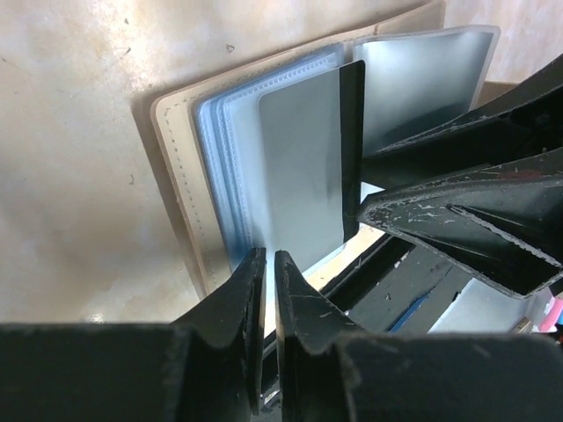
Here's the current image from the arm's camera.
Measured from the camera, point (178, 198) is thirteen centimetres away.
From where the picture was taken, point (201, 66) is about twelve centimetres away.
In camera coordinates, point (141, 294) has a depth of thirteen centimetres.
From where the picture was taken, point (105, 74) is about ten centimetres away.
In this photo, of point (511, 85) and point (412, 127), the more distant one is point (511, 85).
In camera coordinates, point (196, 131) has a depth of twelve centimetres.
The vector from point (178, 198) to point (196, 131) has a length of two centimetres.
